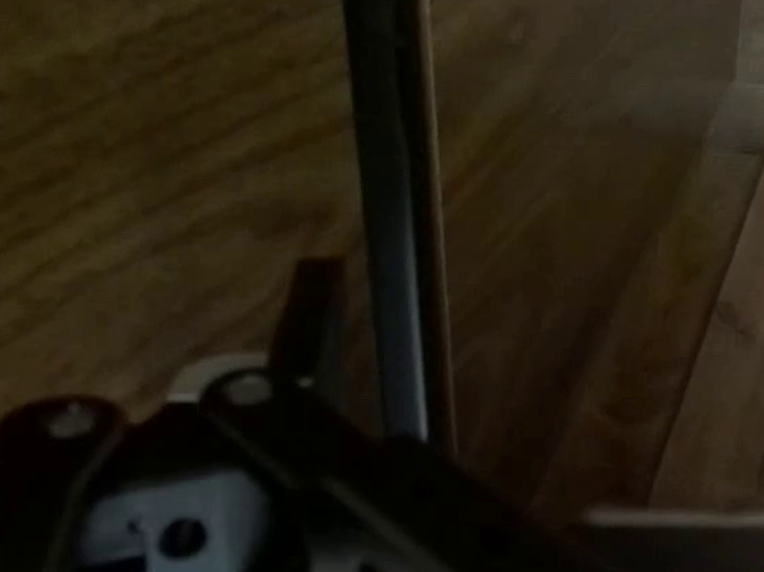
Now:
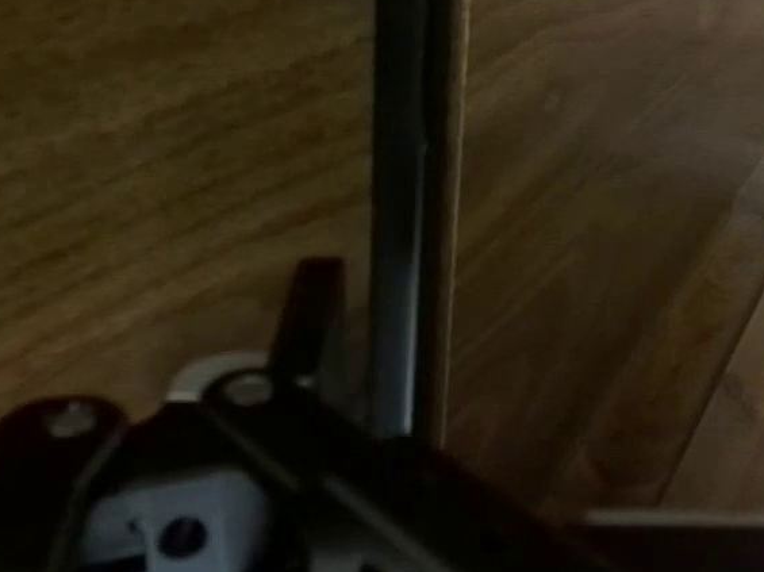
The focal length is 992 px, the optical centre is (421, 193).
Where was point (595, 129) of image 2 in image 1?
[562, 60]
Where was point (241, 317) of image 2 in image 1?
[237, 248]
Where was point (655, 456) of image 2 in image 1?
[660, 389]
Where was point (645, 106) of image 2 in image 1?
[608, 37]
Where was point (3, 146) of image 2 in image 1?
out of view
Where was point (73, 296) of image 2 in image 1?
[69, 224]
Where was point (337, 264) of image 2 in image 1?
on the gripper
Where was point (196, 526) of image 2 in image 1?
on the gripper
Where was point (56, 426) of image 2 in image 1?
on the gripper
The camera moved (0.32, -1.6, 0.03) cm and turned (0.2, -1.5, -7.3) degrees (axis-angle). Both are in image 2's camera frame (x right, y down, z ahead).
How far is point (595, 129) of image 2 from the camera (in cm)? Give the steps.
Same point in image 1: (562, 60)
Lens distortion: small
Corrected for the turn = (562, 60) rotated by (-0.2, 1.5, 7.3) degrees = (604, 84)
Disparity in y = 84 - 129 = -45 px
Pixels from centre = 84 - 193 = -109 px
Depth = (focal length * move down - pixels from centre * move ahead) / disparity = (992 * (-1.6) - (-109) * 0.03) / (-45) = (-1587.2 - (-3.27)) / (-45) = -1583.93 / (-45) = 35.2 cm
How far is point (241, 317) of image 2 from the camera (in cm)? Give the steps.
Same point in image 1: (237, 248)
Lens distortion: small
Corrected for the turn = (237, 248) rotated by (-0.2, 1.5, 7.3) degrees = (258, 229)
Disparity in y = 229 - 317 = -88 px
Pixels from centre = 229 - 193 = 36 px
Depth = (focal length * move down - pixels from centre * move ahead) / disparity = (992 * (-1.6) - 36 * 0.03) / (-88) = (-1587.2 - 1.08) / (-88) = -1588.28 / (-88) = 18.0 cm
